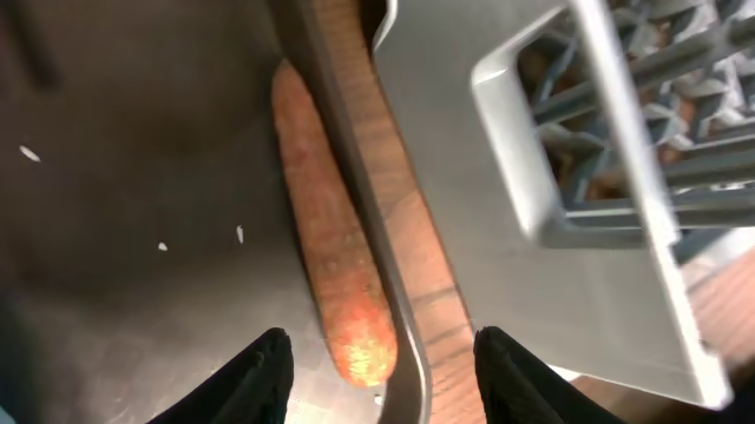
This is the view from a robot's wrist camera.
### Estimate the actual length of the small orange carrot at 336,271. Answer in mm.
approximately 132 mm

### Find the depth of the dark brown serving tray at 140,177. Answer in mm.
approximately 141 mm

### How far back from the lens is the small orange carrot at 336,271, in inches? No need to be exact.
approximately 6 in

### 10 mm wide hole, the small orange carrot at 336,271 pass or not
no

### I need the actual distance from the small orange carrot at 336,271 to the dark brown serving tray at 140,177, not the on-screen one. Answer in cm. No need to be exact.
approximately 8 cm

